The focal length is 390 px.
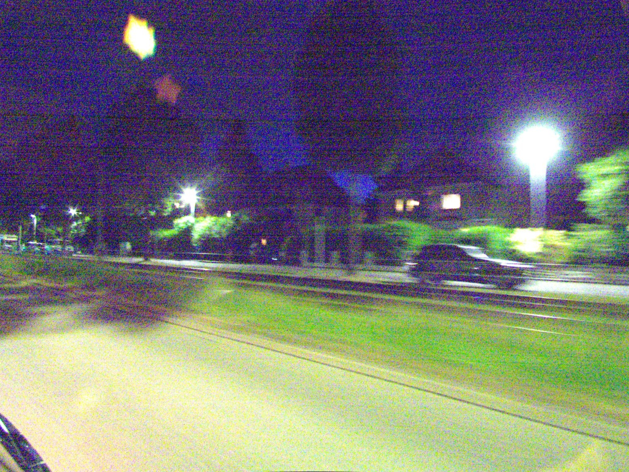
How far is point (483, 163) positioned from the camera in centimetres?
3626

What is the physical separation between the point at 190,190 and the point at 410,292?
4798 cm

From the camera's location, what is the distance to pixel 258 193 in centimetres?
4813

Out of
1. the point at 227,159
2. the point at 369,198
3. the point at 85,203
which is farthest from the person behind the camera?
the point at 369,198

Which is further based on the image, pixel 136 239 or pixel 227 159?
pixel 227 159

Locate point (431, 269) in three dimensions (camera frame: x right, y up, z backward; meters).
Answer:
(4.27, -1.20, -14.29)

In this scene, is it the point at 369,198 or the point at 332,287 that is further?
the point at 369,198

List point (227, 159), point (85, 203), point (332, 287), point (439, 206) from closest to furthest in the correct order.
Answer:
point (332, 287) < point (439, 206) < point (85, 203) < point (227, 159)

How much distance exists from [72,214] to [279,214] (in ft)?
73.5

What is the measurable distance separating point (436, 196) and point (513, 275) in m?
20.0

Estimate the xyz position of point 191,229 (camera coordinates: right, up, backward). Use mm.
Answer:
(-11797, 614, -37794)

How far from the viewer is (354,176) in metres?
18.1

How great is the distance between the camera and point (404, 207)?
3441 cm

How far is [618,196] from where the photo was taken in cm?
1693

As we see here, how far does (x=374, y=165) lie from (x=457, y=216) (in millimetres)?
16522

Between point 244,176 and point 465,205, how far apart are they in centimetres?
3070

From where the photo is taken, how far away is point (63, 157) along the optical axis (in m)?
40.8

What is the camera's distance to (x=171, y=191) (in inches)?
1213

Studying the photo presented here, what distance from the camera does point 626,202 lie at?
16788 mm

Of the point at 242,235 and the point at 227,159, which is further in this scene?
the point at 227,159

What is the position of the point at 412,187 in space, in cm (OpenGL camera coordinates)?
(721, 342, -2873)

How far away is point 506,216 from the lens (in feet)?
102

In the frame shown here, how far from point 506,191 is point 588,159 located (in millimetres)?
11932
